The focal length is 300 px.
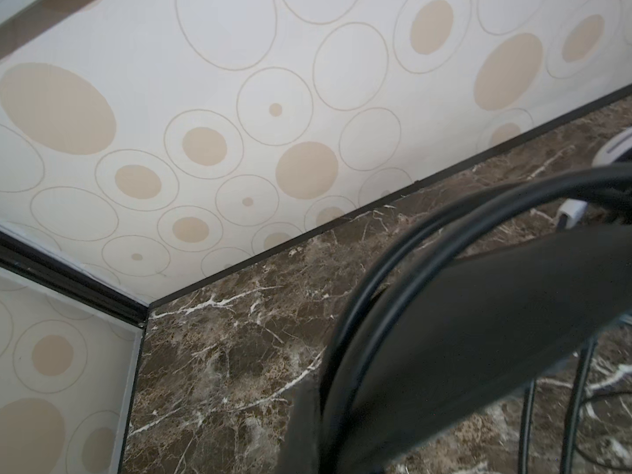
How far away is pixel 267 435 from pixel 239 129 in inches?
14.97

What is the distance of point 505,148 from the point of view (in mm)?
482

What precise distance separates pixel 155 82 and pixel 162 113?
37mm

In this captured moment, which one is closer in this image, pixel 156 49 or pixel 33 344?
pixel 156 49

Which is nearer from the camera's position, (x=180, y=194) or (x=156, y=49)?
(x=156, y=49)

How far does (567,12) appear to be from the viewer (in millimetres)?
378

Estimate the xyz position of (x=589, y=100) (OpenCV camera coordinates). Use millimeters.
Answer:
(463, -216, 475)

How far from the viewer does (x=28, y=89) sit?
33.2 cm

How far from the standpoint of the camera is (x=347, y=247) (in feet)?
1.61

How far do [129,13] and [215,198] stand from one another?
0.24 metres

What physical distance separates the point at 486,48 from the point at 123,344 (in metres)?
0.78

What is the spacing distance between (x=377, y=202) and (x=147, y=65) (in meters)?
0.39

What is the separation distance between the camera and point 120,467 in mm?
446

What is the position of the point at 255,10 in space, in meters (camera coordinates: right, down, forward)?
(-0.065, -0.231, 0.319)

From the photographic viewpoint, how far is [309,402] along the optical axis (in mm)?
82

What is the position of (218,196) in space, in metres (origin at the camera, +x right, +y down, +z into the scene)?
(-0.157, -0.062, 0.484)

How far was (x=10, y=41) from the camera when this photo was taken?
0.30 metres

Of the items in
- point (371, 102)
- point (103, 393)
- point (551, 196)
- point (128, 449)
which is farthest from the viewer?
point (103, 393)

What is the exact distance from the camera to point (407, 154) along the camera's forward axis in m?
0.50

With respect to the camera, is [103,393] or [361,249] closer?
[361,249]

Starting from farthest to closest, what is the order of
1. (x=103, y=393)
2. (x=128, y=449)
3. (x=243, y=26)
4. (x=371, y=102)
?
(x=103, y=393) > (x=128, y=449) > (x=371, y=102) > (x=243, y=26)

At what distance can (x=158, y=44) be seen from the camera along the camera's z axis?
0.32 meters

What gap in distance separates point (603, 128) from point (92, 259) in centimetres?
84.3
